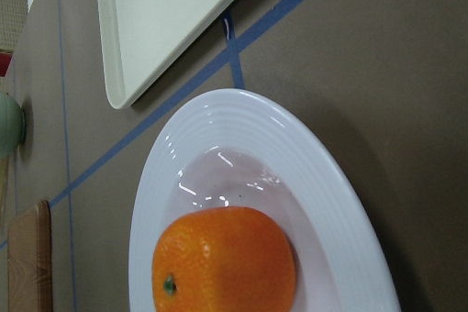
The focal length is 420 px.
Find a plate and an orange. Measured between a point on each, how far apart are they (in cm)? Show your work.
Plate: pixel (231, 149), depth ≈ 21.4 cm
Orange: pixel (225, 267), depth ≈ 17.9 cm
Offset in the image plane ≈ 4.8 cm
Depth offset = 21.4 − 17.9 = 3.5 cm
Straight-line distance = √(offset in the image plane² + depth offset²) = √(4.8² + 3.5²) = 5.9 cm
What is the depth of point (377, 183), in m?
0.181
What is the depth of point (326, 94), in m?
0.205
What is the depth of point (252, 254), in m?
0.188
